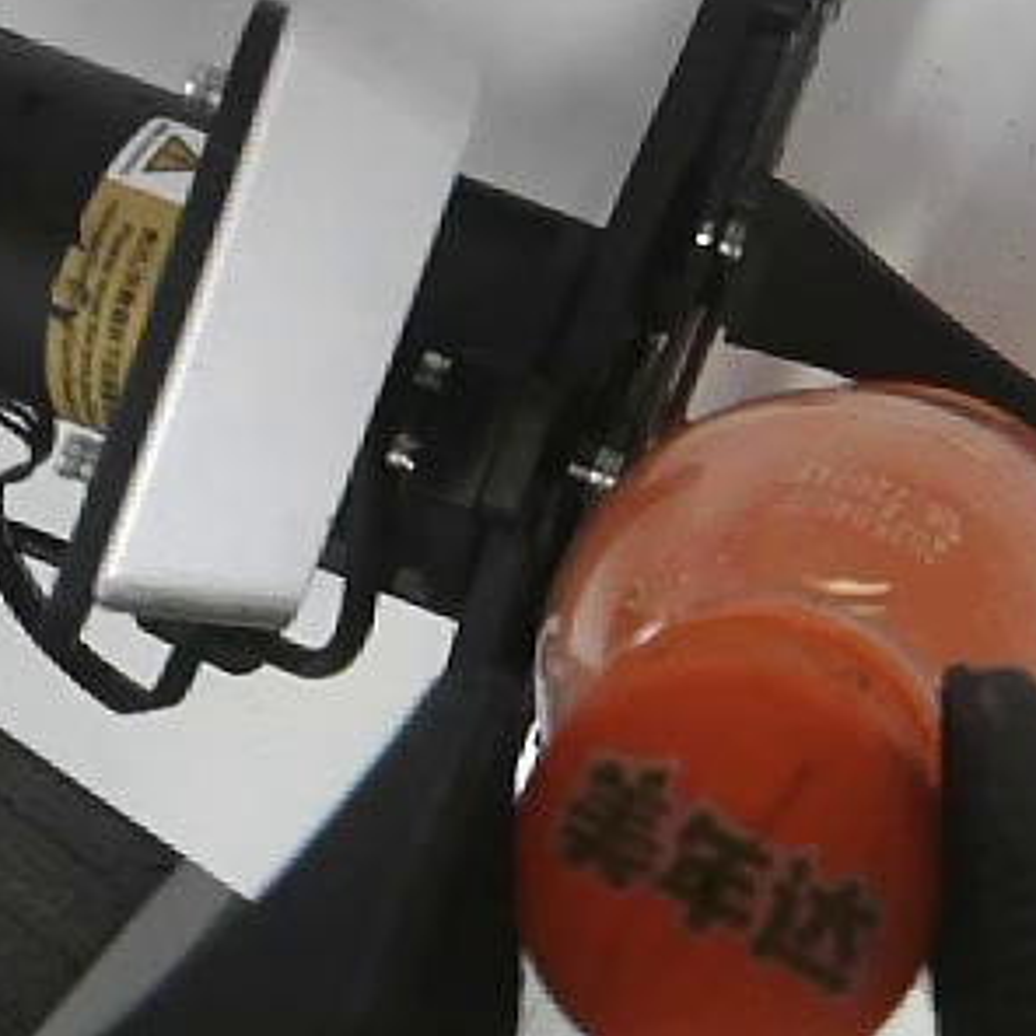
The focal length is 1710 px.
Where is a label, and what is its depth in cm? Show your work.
Position in the image: (110, 271)
Edges: (63, 419), (159, 119)
Size in the image = sqrt((159 - 63)^2 + (419 - 119)^2) = 315 px
Physical size ≈ 4.8 cm
Distance from the camera = focal length * physical size / size in the image = 1710 * 4.8 / 315 = 26.1 cm
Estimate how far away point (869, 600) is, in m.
0.140
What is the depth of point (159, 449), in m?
0.186
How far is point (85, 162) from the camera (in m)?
0.257
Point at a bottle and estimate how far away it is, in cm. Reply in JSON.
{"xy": [764, 603], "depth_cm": 12.7}
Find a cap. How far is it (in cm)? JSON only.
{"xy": [733, 803], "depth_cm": 11.2}
